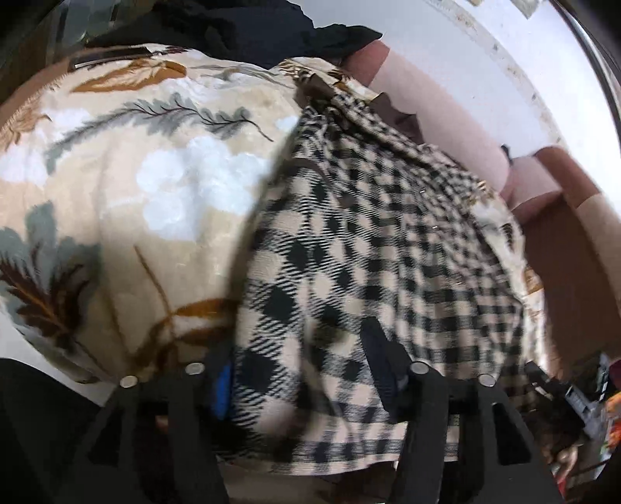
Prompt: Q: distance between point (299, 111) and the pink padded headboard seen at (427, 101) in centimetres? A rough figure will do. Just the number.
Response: 55

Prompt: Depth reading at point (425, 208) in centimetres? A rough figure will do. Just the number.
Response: 28

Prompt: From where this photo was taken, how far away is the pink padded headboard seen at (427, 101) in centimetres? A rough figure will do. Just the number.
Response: 54

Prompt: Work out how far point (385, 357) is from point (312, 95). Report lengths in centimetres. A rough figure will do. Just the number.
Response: 33

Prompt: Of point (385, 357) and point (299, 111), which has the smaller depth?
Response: point (385, 357)

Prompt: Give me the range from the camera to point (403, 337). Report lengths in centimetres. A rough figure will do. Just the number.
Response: 16

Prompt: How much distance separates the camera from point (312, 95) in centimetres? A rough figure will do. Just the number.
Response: 28

